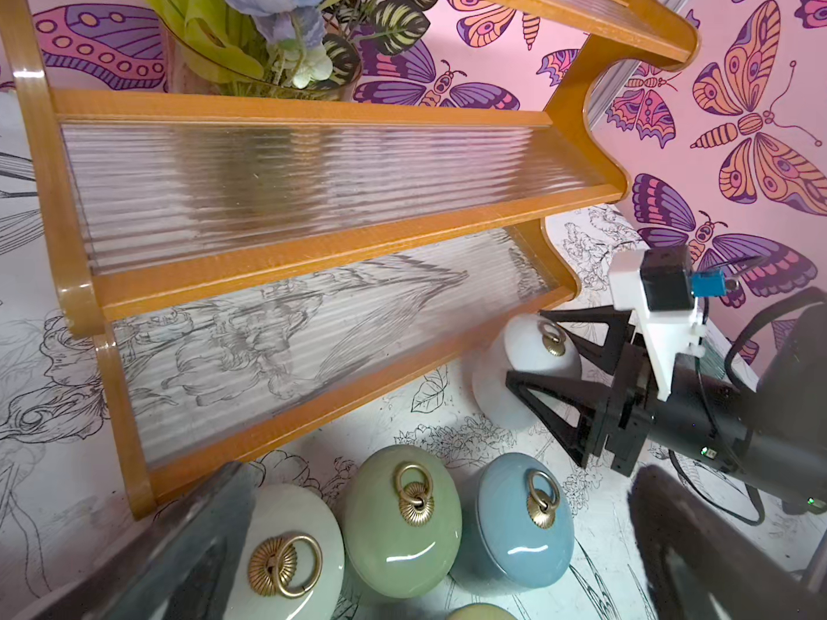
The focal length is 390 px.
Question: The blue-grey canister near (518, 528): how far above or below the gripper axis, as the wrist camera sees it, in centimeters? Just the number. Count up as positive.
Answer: -16.4

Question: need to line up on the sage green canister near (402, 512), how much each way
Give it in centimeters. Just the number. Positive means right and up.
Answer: -2.4, -13.0

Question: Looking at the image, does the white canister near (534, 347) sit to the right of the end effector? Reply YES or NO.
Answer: YES.

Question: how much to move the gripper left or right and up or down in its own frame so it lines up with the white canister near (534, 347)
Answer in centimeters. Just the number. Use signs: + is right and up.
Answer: 7.4, -11.5

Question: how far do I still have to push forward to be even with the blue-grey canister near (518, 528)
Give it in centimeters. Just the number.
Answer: 8.7

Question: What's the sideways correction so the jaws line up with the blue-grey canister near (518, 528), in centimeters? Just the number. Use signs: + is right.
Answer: 4.7

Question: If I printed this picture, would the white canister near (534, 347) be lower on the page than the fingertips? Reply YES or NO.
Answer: NO.

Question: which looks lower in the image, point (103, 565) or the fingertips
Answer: Point (103, 565).

